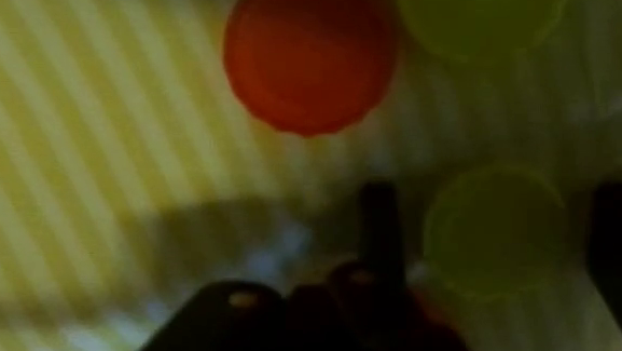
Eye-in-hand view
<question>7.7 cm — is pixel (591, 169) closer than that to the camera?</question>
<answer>No.</answer>
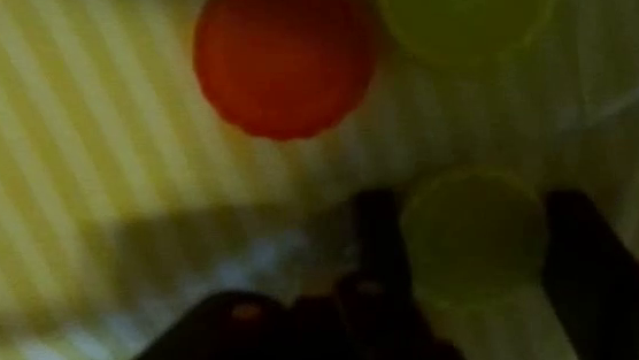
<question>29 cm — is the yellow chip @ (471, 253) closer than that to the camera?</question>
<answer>Yes.</answer>
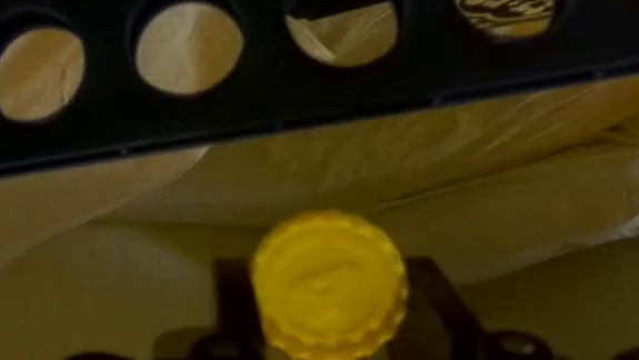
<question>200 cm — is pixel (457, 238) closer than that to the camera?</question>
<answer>Yes.</answer>
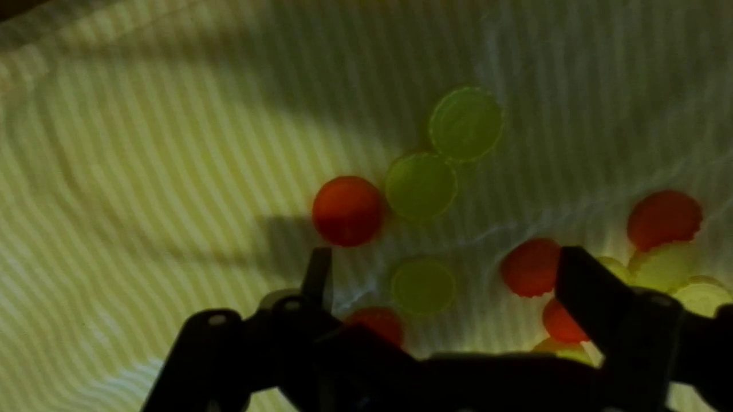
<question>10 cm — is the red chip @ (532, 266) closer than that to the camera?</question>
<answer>No.</answer>
